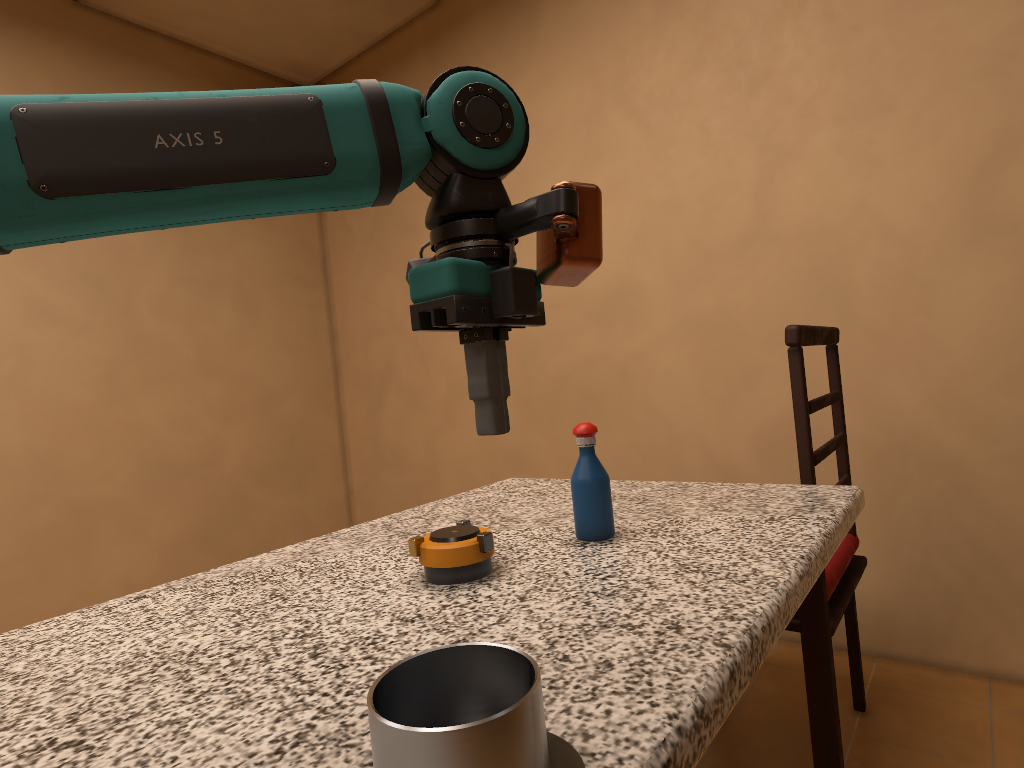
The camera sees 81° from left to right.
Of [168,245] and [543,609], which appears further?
[168,245]

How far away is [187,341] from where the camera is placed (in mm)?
3041

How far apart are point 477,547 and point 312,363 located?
3013mm

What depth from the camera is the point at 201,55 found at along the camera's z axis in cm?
321.4

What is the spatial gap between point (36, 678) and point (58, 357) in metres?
2.470

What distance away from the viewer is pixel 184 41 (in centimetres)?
314.5

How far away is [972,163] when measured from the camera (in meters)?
1.779

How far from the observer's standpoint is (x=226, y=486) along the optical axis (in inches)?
123.58

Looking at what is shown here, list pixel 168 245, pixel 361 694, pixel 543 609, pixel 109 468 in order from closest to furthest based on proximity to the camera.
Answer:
pixel 361 694 → pixel 543 609 → pixel 109 468 → pixel 168 245

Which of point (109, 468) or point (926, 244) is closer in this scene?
point (926, 244)

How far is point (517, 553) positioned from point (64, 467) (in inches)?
100.37

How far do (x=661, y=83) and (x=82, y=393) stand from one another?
280.2cm

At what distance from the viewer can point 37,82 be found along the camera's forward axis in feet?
8.619

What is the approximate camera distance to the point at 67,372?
103.57 inches

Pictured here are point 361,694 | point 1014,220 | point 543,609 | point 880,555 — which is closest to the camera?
point 361,694

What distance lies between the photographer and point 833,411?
171.2 cm

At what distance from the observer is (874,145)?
1.927 metres

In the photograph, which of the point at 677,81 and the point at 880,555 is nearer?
the point at 880,555

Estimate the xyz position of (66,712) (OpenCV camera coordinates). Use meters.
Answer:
(-0.428, 0.316, 0.575)

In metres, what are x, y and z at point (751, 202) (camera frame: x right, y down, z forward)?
(0.868, -0.658, 2.168)

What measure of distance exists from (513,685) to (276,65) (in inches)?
153.22

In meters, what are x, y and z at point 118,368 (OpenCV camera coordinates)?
(-1.834, -0.072, 2.788)

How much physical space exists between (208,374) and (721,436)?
2530 mm
